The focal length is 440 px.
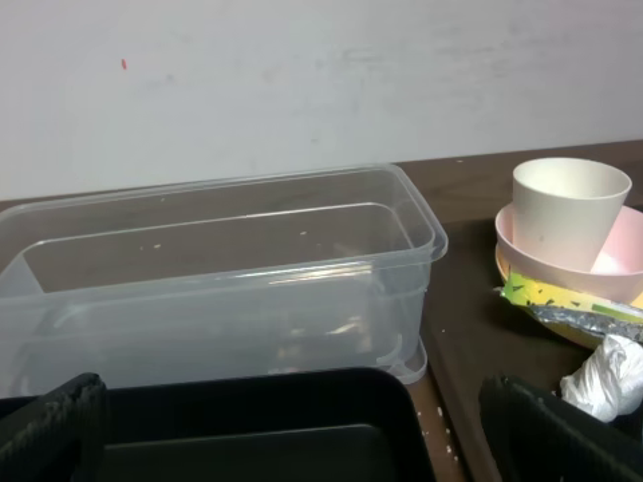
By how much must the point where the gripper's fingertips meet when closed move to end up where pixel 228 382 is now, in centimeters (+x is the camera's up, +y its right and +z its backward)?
(-5.0, -4.8, -15.9)

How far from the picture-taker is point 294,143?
590mm

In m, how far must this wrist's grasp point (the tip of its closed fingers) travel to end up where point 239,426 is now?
0.193

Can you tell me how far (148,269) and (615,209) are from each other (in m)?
0.369

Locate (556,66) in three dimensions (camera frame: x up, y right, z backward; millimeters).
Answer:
(221, 296, -566)

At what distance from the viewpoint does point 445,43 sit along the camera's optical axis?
0.540 m

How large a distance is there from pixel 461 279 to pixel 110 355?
0.283 m

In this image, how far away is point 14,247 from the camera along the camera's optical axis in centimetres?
32.5

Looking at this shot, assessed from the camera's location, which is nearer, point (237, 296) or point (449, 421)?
point (237, 296)

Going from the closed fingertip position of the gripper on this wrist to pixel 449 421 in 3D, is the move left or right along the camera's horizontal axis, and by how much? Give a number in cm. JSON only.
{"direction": "right", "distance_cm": 8.4}

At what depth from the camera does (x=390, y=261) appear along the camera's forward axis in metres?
0.242

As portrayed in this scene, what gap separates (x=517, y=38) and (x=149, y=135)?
1.580ft

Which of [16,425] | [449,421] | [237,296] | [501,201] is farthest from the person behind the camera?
[501,201]

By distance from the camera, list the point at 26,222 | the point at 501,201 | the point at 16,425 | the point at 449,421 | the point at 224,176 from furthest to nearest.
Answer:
the point at 224,176 > the point at 501,201 > the point at 26,222 > the point at 449,421 > the point at 16,425

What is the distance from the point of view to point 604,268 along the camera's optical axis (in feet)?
1.165

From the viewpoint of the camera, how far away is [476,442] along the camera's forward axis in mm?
254

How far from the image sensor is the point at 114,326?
0.250 meters

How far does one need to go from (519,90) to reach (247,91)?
351mm

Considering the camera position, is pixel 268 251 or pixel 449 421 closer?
pixel 449 421

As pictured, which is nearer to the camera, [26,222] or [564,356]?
[564,356]

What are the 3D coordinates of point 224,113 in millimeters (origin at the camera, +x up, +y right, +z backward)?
(167, -128, -560)

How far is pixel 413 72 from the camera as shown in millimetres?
555

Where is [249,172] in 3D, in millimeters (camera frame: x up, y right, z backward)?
(97, -102, -605)

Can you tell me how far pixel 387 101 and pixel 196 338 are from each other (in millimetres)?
423

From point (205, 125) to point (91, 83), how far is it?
0.485 feet

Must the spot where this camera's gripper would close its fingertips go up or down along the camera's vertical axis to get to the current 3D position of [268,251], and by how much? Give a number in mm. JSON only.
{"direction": "up", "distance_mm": 25}

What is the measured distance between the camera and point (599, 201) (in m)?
0.309
